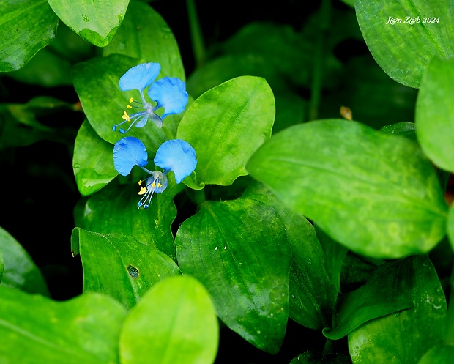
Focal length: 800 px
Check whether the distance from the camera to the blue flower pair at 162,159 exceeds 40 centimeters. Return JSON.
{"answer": false}
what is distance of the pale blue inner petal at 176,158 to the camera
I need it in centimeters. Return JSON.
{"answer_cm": 23.7}
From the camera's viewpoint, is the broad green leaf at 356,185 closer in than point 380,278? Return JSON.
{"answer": true}
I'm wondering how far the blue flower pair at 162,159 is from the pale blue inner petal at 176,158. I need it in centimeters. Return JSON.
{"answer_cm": 0.4}
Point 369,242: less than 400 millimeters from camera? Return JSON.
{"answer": true}
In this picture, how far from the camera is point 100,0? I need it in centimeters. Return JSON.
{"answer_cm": 24.7}
